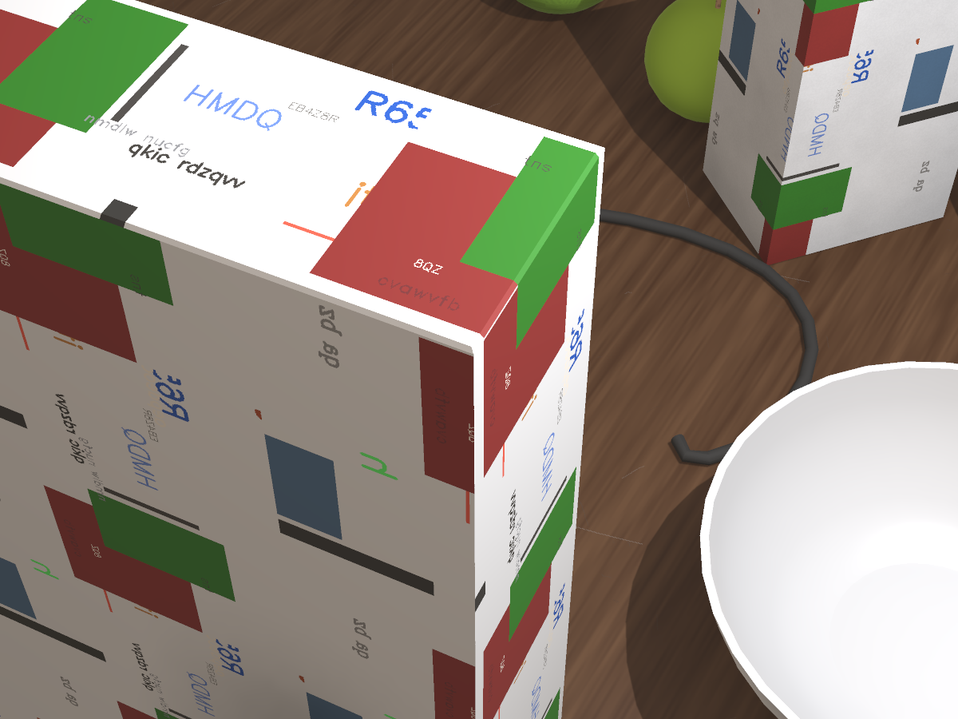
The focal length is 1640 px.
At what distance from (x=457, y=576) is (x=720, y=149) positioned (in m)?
0.43

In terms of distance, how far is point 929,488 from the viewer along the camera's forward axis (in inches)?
24.38

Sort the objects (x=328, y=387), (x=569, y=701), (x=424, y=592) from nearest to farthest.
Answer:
(x=328, y=387) → (x=424, y=592) → (x=569, y=701)

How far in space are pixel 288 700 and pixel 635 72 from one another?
1.528ft

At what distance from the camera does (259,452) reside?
1.108 feet

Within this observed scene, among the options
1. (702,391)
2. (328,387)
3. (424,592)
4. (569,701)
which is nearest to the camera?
(328,387)

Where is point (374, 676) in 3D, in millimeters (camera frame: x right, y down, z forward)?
(-25, 75, 387)

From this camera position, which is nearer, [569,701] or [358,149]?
[358,149]

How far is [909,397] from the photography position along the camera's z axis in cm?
61.0

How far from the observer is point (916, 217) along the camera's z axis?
731 mm

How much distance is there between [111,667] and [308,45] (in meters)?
0.44

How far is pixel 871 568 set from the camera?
24.06 inches

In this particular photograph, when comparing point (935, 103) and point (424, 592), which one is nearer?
point (424, 592)

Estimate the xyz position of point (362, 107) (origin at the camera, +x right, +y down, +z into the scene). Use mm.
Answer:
(-23, -50, 323)

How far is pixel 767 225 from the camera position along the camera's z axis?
706mm

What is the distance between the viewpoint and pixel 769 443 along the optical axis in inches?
23.41

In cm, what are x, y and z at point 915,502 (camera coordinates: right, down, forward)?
(16.5, 5.4, 61.9)

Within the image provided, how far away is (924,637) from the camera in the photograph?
0.59 meters

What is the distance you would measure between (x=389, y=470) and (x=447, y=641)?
0.186ft

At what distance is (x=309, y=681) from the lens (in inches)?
15.98

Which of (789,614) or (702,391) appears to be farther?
(702,391)

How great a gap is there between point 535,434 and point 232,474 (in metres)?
0.07

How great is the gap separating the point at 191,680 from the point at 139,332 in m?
0.14
